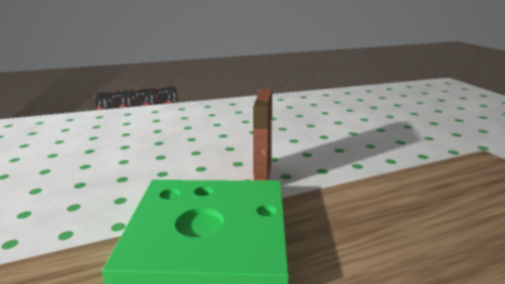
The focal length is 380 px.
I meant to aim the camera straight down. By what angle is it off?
Roughly 66 deg.
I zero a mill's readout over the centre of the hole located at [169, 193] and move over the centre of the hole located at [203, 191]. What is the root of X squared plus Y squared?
Roughly 0.031 m.
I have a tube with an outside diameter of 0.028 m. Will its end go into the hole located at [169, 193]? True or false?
False.
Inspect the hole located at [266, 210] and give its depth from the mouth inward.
Roughly 0.006 m.
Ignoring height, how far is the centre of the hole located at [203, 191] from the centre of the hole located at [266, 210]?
Roughly 0.067 m.
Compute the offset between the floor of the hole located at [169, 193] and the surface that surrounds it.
Roughly 0.004 m.
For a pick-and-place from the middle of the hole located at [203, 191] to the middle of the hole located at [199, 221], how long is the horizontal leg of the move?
Roughly 0.048 m.
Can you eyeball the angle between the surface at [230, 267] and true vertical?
Roughly 90 deg.
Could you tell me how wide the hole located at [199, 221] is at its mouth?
Roughly 0.040 m.
